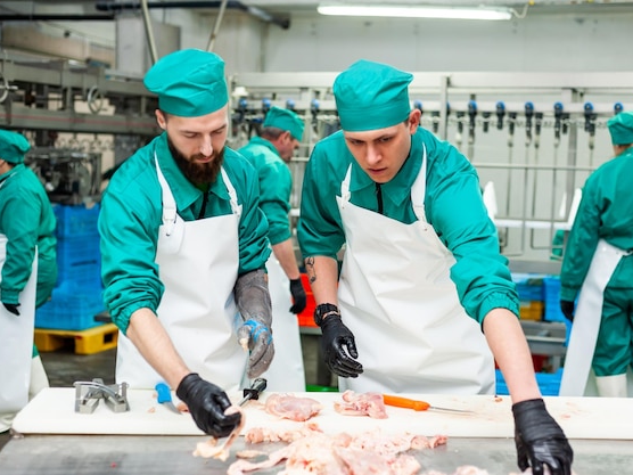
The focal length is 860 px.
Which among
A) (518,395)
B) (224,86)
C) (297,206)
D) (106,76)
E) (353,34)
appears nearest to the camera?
(518,395)

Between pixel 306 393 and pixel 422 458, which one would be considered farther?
pixel 306 393

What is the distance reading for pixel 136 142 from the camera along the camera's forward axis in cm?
898

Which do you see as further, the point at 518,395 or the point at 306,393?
the point at 306,393

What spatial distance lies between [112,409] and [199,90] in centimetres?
93

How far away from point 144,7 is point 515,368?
21.9ft

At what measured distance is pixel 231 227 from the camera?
2.75 meters

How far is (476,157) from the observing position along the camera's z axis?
30.3ft

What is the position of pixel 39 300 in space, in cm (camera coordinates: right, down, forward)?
(-185, 42, 571)

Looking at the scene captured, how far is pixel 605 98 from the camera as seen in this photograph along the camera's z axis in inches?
342

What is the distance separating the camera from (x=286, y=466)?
205cm

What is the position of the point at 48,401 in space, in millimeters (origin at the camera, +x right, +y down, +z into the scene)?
(-753, 461, 2404)

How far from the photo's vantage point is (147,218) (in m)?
2.53

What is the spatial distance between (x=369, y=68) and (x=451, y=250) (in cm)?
61

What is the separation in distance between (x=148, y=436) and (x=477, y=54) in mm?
8287

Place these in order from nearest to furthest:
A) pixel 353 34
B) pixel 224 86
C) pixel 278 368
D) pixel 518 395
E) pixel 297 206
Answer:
pixel 518 395, pixel 224 86, pixel 278 368, pixel 297 206, pixel 353 34

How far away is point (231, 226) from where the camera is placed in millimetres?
2748

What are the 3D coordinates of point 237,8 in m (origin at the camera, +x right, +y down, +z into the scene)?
(-0.86, -2.48, 9.26)

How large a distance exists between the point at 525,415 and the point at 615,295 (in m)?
3.14

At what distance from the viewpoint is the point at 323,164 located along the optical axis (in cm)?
295

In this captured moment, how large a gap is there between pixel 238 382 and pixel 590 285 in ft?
8.99

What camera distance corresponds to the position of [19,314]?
17.3ft

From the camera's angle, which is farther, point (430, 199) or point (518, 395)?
point (430, 199)
